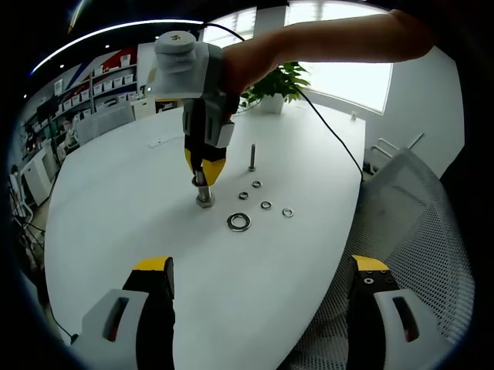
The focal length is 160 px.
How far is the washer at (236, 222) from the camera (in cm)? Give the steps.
Real size ~ 3.5 cm
Endpoints: (227, 222), (250, 222)
Size in the image = 250 - 227 = 23 px
Distance from the camera = focal length * real size / size in the image = 160 * 3.5 / 23 = 24.3 cm
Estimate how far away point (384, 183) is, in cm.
27.8
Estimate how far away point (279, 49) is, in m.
0.136
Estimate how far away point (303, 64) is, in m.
2.030
